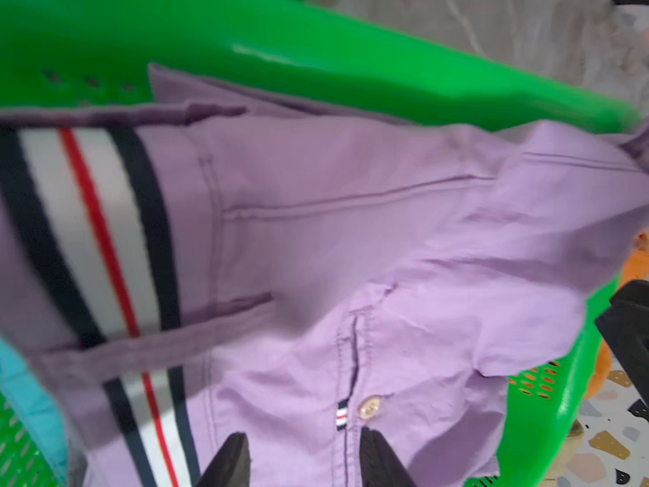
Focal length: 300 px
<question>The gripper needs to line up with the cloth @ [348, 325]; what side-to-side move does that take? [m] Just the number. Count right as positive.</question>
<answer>0.018</answer>
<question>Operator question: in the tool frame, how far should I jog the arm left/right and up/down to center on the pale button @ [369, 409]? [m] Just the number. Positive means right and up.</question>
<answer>0.034, -0.049</answer>
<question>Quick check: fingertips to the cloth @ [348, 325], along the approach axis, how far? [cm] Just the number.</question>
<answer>4.6</answer>
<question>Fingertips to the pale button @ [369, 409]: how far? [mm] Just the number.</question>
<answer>79</answer>
